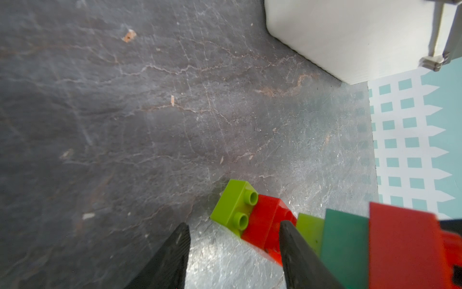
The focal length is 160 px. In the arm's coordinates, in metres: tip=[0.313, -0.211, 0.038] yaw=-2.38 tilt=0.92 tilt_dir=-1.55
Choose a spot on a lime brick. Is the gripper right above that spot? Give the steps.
Lime brick: pixel (233, 209)
Where the gripper would land: (219, 226)
Error right in the picture ≈ 0.007 m
Error up in the picture ≈ 0.010 m
Picture right, in the arm's axes = (cos(yaw), sin(yaw)) = (cos(-2.38), sin(-2.38)) = (-0.724, -0.690)
Picture up, in the arm's axes = (-sin(yaw), cos(yaw)) = (0.690, -0.724)
Move = error right * picture right + error up * picture up = 0.007 * (-0.724, -0.690) + 0.010 * (0.690, -0.724) = (0.002, -0.012) m
New position = tip + move = (0.313, -0.211) + (0.002, -0.012) = (0.315, -0.223) m
Distance to move = sqrt(0.002^2 + (-0.012)^2) = 0.012 m
Lined up (within 0.02 m)? 0.012 < 0.02, so yes
